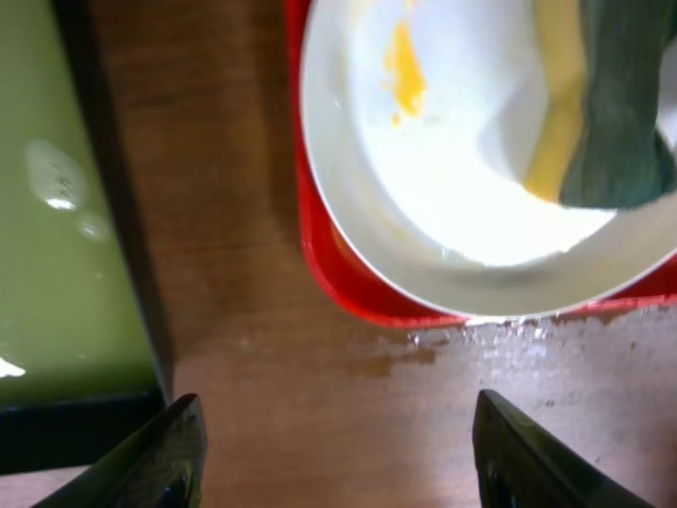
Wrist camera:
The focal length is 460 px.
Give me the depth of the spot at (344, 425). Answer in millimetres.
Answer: 247
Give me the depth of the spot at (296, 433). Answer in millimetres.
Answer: 247
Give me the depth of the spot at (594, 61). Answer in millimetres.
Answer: 158
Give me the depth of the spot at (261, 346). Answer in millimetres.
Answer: 223
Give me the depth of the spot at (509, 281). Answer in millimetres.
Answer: 213
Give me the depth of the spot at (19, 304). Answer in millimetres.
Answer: 200
